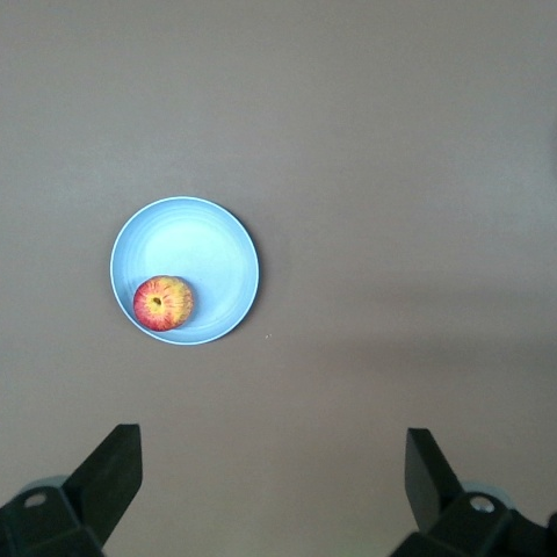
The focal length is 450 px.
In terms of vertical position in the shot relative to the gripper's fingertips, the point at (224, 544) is further down.
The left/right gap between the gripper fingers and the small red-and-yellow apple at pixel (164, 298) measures 16.6 cm left.
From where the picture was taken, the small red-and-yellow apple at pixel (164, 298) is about 57.0 cm away.
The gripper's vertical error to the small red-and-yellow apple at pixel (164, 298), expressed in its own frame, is 0.7 cm up.
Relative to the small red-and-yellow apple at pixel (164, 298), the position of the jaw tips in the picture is lower.
